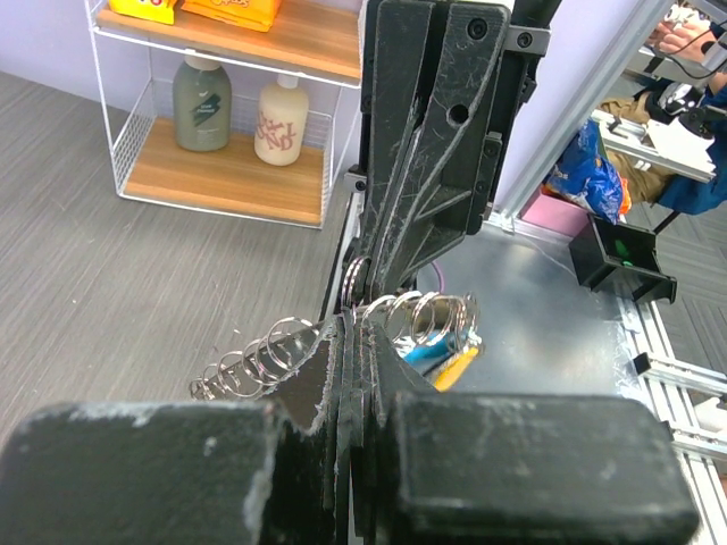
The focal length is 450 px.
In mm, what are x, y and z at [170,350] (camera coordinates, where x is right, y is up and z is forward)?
(-229, -89, 524)

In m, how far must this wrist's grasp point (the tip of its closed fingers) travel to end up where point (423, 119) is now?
0.091

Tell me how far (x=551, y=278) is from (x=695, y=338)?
182.8 centimetres

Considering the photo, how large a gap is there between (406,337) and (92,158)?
684 millimetres

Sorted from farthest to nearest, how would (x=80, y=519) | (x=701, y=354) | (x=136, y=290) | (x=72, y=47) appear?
1. (x=701, y=354)
2. (x=72, y=47)
3. (x=136, y=290)
4. (x=80, y=519)

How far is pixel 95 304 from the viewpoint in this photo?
53.1 cm

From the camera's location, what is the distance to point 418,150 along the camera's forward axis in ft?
0.567

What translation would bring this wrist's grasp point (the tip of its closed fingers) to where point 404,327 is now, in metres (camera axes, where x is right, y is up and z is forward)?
(0.019, -0.002, 0.019)

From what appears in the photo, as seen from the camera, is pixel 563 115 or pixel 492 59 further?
pixel 563 115

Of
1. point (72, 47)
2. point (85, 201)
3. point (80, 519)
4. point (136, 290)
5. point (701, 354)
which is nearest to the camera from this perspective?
point (80, 519)

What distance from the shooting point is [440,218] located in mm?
212

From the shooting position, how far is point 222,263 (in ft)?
2.025

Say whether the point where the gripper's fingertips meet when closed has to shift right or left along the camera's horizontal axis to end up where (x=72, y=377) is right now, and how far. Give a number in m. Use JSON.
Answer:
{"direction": "left", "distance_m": 0.312}

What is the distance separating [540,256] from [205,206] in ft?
1.916

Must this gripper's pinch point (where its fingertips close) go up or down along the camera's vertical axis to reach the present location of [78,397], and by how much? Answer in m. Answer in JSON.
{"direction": "down", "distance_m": 0.112}

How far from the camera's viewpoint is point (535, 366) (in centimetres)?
65.6

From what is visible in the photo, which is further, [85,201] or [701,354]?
[701,354]

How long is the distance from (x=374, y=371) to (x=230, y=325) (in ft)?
1.645

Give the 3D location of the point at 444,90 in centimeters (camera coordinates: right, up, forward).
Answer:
(3.1, 7.2, 17.3)

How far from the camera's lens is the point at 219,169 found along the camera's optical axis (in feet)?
2.327

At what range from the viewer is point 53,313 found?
1.677ft

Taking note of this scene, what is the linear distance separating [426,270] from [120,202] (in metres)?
0.464

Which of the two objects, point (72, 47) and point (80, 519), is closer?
point (80, 519)

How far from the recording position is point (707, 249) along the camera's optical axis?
2.647 metres

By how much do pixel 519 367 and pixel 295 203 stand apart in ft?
1.382

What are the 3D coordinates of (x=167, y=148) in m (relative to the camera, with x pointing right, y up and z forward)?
(-0.314, 0.203, 0.707)

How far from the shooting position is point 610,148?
1173 millimetres
